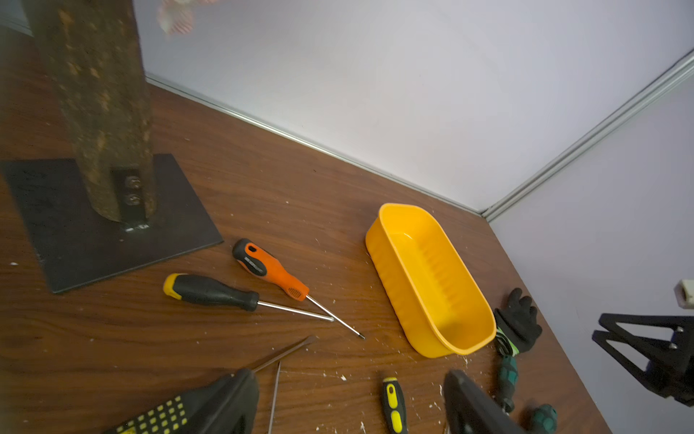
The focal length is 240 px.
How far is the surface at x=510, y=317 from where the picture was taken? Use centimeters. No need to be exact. 53 centimeters
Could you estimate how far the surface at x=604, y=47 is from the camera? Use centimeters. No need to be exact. 52 centimeters
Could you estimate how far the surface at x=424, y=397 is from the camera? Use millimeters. 330 millimeters
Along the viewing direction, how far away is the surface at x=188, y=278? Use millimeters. 238 millimeters
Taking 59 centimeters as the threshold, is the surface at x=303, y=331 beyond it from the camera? no
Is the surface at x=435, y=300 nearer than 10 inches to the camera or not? no
